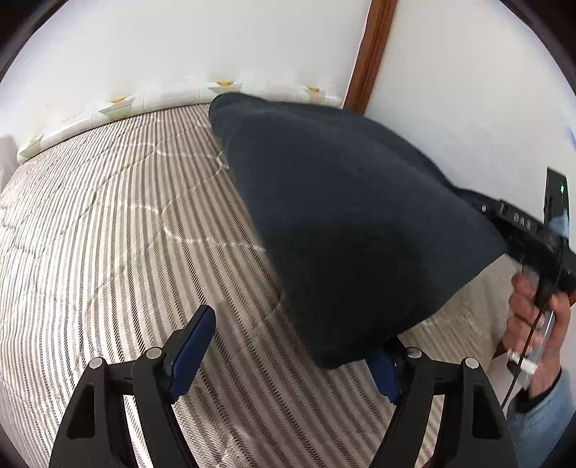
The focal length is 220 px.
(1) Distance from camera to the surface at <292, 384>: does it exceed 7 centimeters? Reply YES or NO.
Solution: YES
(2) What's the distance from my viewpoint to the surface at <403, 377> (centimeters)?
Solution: 6.3 centimeters
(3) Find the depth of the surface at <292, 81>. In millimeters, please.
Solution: 474 millimeters
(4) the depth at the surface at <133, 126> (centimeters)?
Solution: 29.0 centimeters
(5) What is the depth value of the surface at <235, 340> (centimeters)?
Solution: 12.1 centimeters
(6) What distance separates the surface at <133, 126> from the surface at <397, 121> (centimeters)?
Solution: 66.2 centimeters
